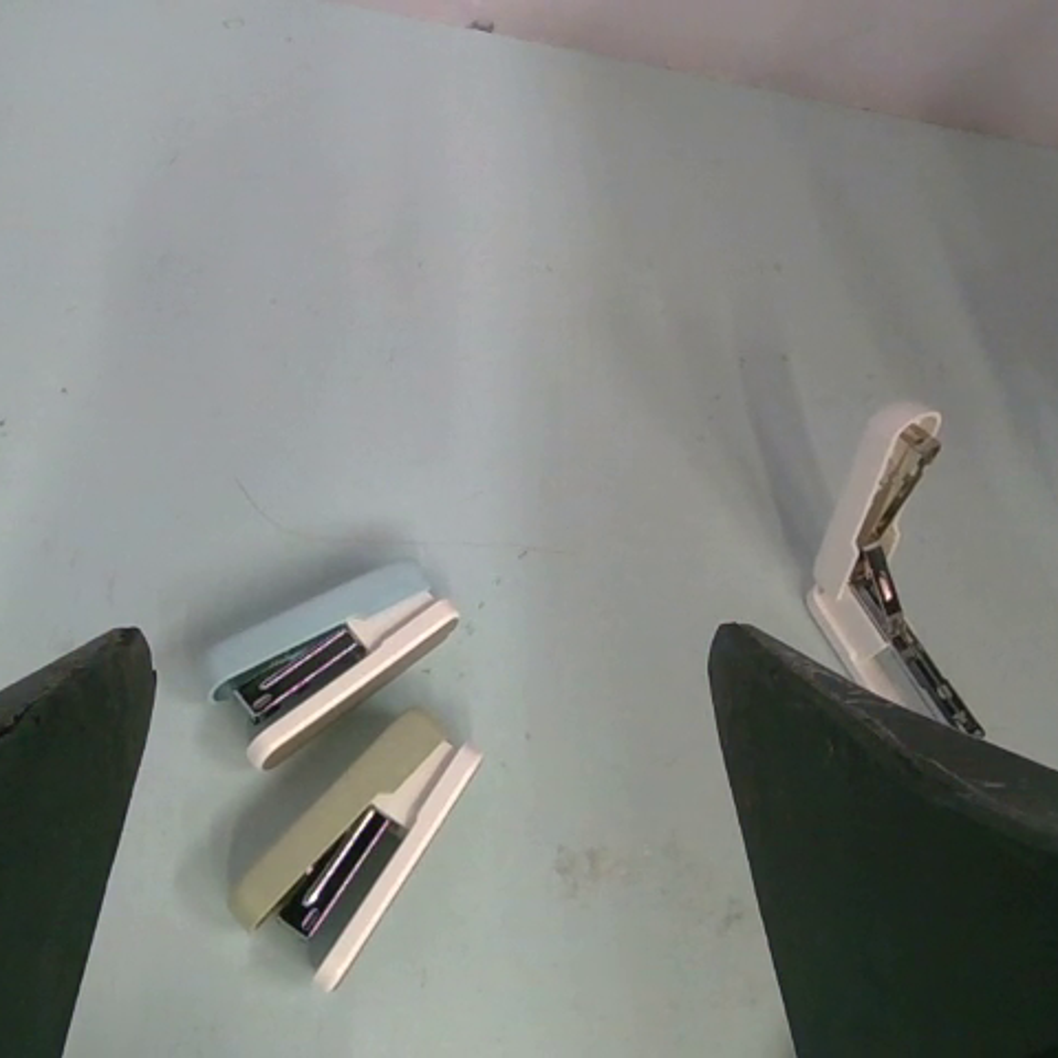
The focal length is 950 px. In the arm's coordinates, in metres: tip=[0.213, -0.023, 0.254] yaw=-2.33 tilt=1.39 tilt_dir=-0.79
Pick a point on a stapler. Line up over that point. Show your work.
Stapler: at (364, 832)
Going straight down, the gripper lands at: (333, 874)
Offset right in the picture ≈ 0.011 m
Offset up in the picture ≈ 0.016 m
Picture right, in the arm's axes = (cos(yaw), sin(yaw)) = (cos(-2.33), sin(-2.33)) = (-0.688, -0.725)
Picture up, in the arm's axes = (-sin(yaw), cos(yaw)) = (0.725, -0.688)
Move = offset right × picture right + offset up × picture up = 0.011 × (-0.688, -0.725) + 0.016 × (0.725, -0.688) = (0.004, -0.019) m
Goal = tip + move = (0.213, -0.023) + (0.004, -0.019) = (0.217, -0.042) m
Length of the move = √(0.004² + (-0.019)²) = 0.019 m
Lined up to begin with (within 0.02 m)? 0.019 < 0.02, so yes
